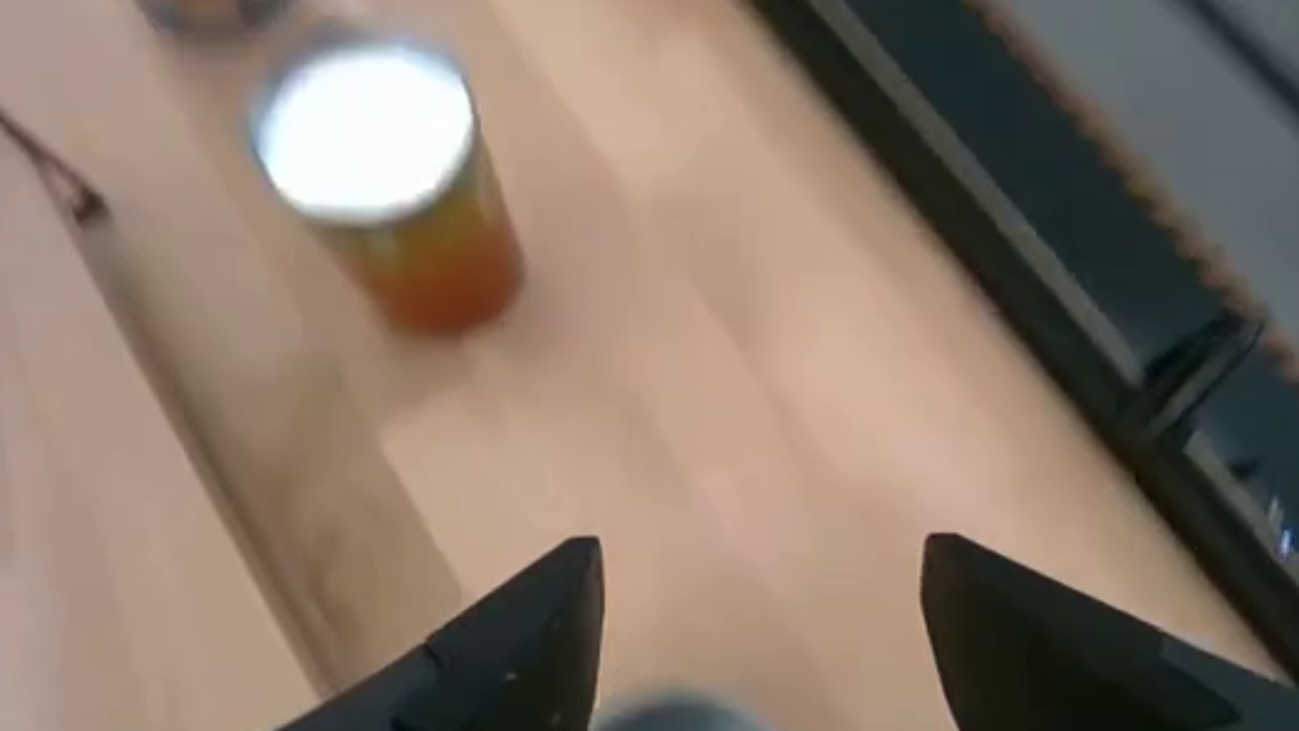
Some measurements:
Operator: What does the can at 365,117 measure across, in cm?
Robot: I'd estimate 5.5 cm.
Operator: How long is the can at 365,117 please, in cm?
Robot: That's around 10.4 cm.
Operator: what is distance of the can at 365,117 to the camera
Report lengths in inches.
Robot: Around 9.4 in.
